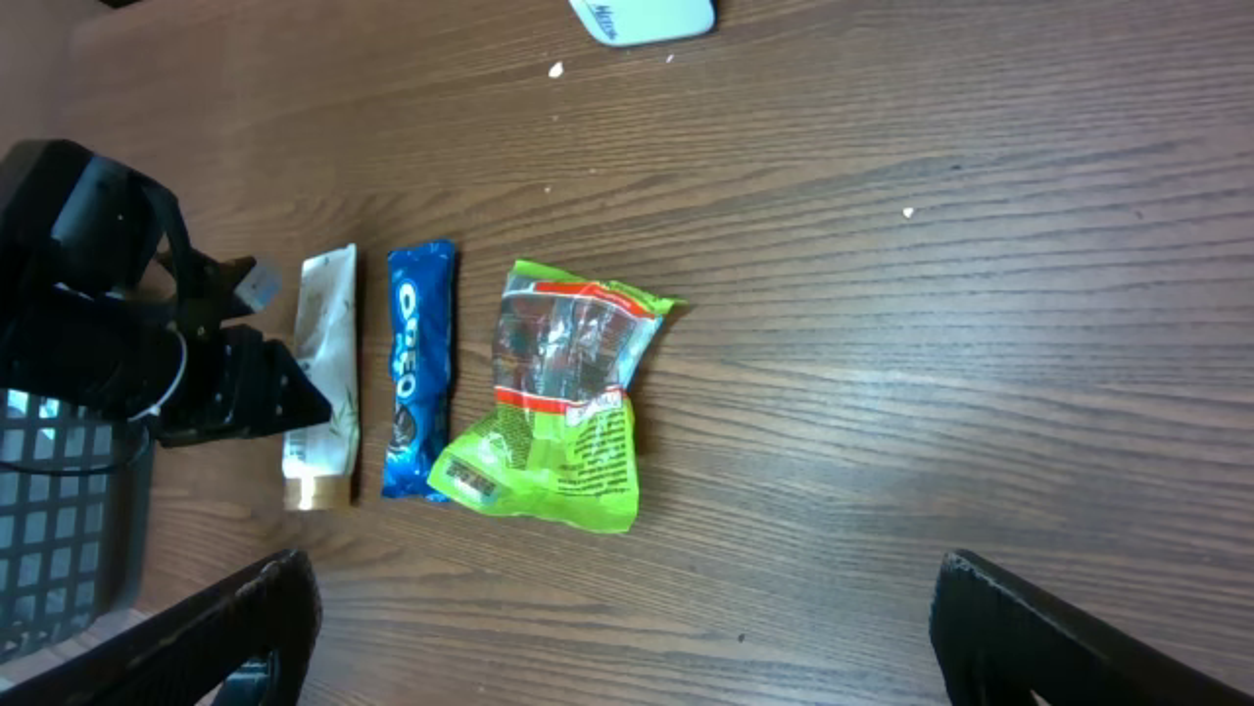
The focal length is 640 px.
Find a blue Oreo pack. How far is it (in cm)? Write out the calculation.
Location: (420, 265)
Endpoints: (415, 492), (421, 245)
Apparent span = √((421 − 415)² + (492 − 245)²) = 247 px
Actual span ≈ 18.3 cm
Depth = focal length × actual span / apparent span = 640 × 18.3 / 247 = 47.4 cm
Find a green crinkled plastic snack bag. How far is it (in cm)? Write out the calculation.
Location: (541, 461)
Endpoints: (528, 514), (583, 281)
Apparent span = √((583 − 528)² + (514 − 281)²) = 239 px
Actual span ≈ 14.7 cm
Depth = focal length × actual span / apparent span = 640 × 14.7 / 239 = 39.4 cm
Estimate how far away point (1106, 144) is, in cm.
31.4
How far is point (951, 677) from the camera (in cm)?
9.0
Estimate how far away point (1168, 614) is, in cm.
28.9
